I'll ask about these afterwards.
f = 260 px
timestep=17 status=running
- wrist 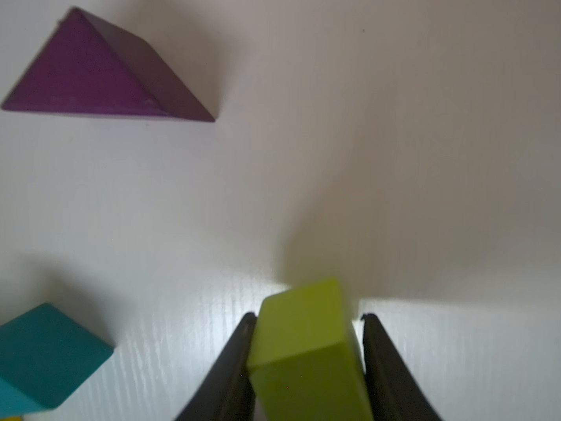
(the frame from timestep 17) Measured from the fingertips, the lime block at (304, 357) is 1.1 inches away.
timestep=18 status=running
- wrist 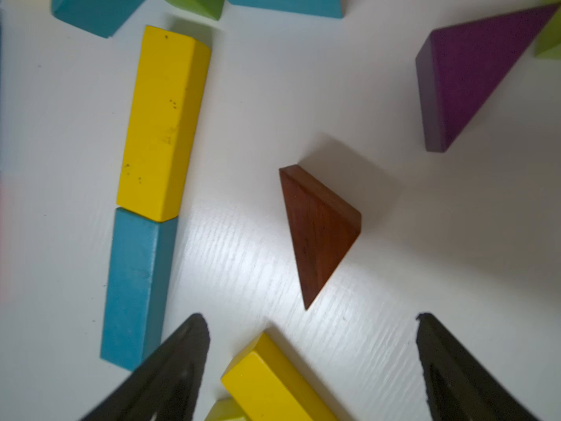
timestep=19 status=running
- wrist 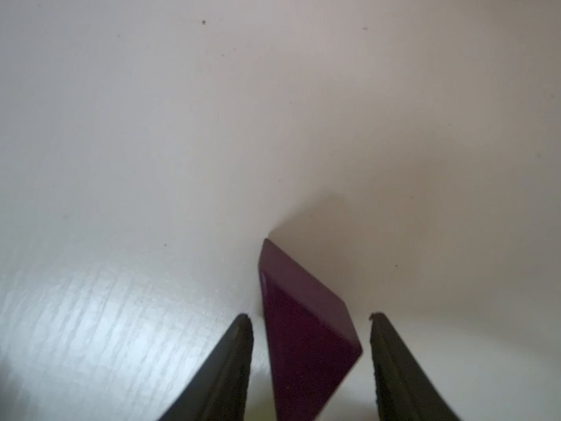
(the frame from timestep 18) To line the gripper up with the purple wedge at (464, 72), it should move 2.2 inches to the right and 3.1 inches up.
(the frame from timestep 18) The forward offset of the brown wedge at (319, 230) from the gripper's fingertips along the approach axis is 1.0 inches.
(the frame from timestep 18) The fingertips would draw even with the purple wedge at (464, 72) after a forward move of 1.6 inches.
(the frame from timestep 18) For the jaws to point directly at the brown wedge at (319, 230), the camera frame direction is up.
